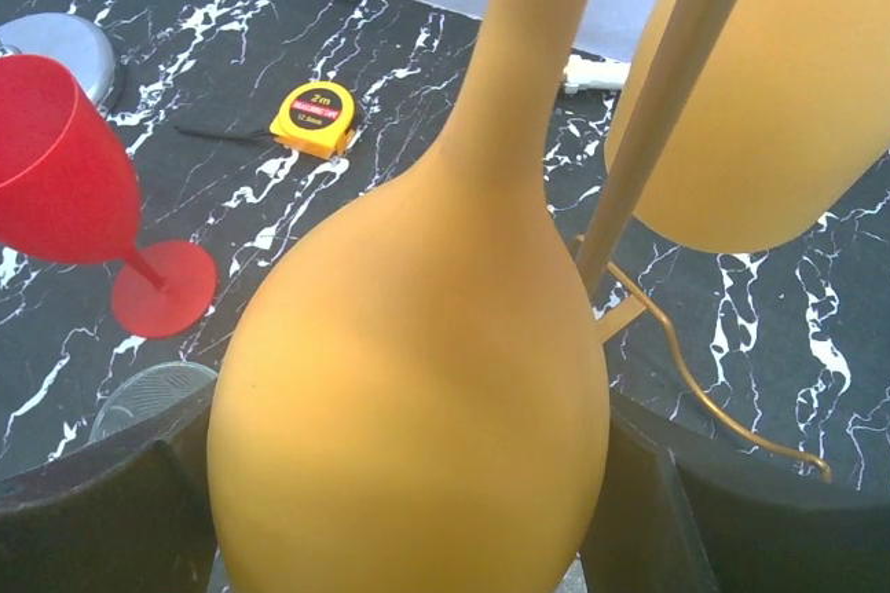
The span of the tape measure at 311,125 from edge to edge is 6 centimetres.
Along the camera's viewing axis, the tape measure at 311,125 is 43 centimetres out.
